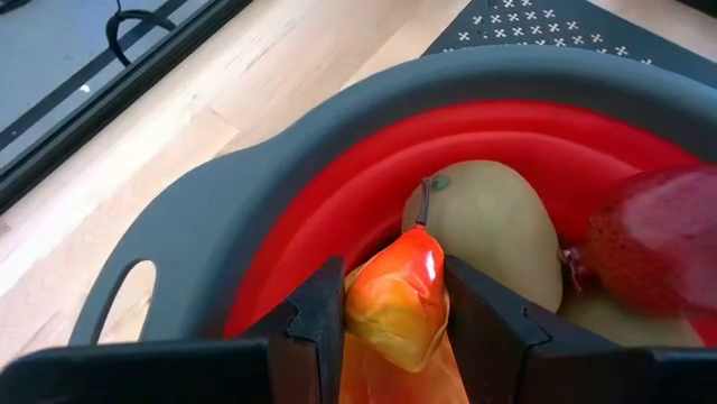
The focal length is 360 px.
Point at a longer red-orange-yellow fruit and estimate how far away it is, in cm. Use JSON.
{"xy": [398, 309], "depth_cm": 8.9}
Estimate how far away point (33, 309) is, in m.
0.30
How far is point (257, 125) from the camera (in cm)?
35.6
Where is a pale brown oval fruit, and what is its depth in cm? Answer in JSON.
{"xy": [493, 229], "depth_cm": 10.7}
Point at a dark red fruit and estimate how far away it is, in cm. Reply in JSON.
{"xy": [655, 241], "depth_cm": 9.7}
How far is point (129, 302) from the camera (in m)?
0.30
